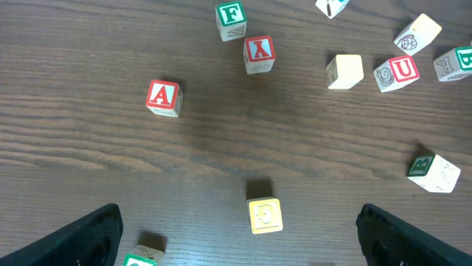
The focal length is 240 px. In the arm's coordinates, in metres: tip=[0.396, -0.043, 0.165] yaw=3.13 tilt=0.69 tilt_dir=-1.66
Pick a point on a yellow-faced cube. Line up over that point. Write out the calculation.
Yellow-faced cube: pixel (264, 206)
Where the gripper would land: (225, 200)
Gap right in the picture ≈ 0.037 m
Gap up in the picture ≈ -0.005 m
Picture right, in the arm's axes = (cos(yaw), sin(yaw)) = (cos(3.13), sin(3.13)) = (-1.000, 0.012)
Picture up, in the arm's axes = (-sin(yaw), cos(yaw)) = (-0.012, -1.000)
Move = gap right * picture right + gap up * picture up = 0.037 * (-1.000, 0.012) + (-0.005) * (-0.012, -1.000) = (-0.037, 0.005) m
New position = tip + move = (0.396, -0.043) + (-0.037, 0.005) = (0.359, -0.038) m
Distance to move = sqrt((-0.037)^2 + 0.005^2) = 0.037 m
Lined up to begin with (within 0.02 m)? 0.037 >= 0.02, so no
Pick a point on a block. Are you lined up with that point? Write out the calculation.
Block: pixel (420, 32)
Where the gripper would land: (225, 200)
Gap right in the picture ≈ 0.226 m
Gap up in the picture ≈ 0.194 m
Picture right, in the arm's axes = (cos(yaw), sin(yaw)) = (cos(3.13), sin(3.13)) = (-1.000, 0.012)
Picture up, in the arm's axes = (-sin(yaw), cos(yaw)) = (-0.012, -1.000)
Move = gap right * picture right + gap up * picture up = 0.226 * (-1.000, 0.012) + 0.194 * (-0.012, -1.000) = (-0.228, -0.191) m
New position = tip + move = (0.396, -0.043) + (-0.228, -0.191) = (0.168, -0.234) m
Distance to move = sqrt((-0.228)^2 + (-0.191)^2) = 0.297 m
Lined up (within 0.02 m)? 0.297 >= 0.02, so no
